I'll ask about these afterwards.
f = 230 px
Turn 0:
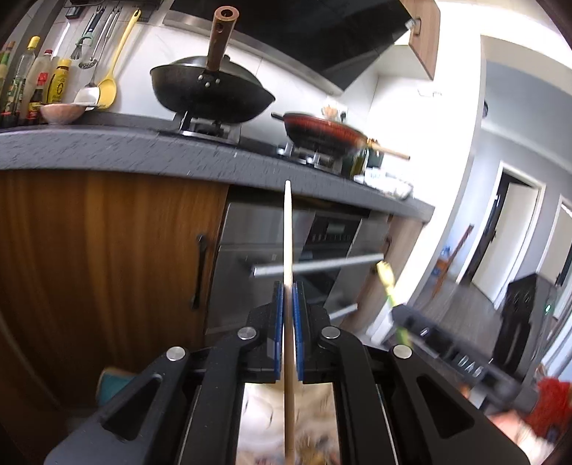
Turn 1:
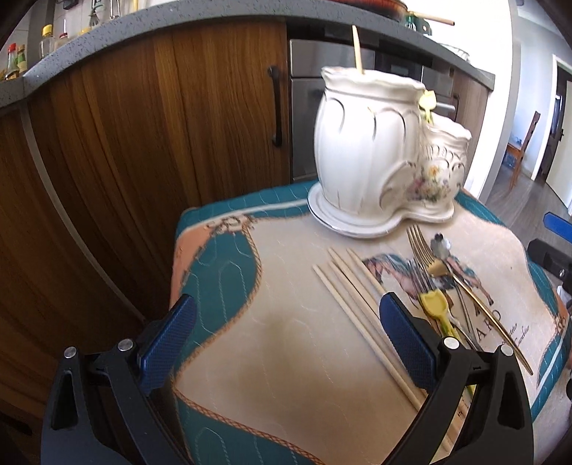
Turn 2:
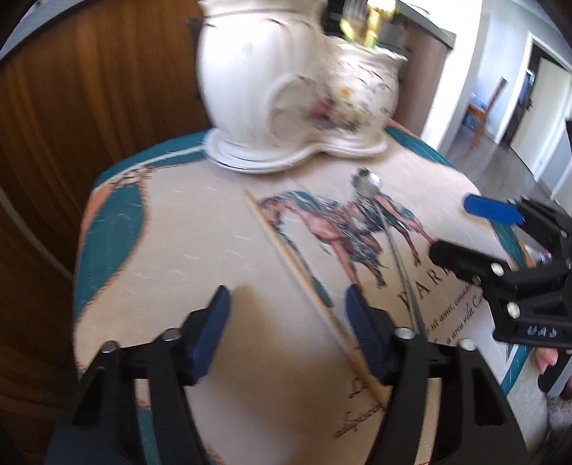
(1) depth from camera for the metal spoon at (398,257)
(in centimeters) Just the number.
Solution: 15.1
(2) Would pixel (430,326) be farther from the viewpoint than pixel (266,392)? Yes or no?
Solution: yes
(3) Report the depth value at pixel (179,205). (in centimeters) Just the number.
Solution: 16.7
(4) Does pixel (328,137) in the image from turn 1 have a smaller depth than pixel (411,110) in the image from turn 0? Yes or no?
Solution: yes
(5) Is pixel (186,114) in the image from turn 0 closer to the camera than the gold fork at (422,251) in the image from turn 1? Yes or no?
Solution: no
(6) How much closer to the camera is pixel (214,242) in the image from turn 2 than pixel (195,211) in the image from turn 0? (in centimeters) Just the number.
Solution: 17.3
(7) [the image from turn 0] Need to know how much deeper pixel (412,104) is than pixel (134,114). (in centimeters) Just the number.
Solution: 42.4
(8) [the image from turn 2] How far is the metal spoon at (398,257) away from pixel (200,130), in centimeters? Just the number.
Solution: 39.7
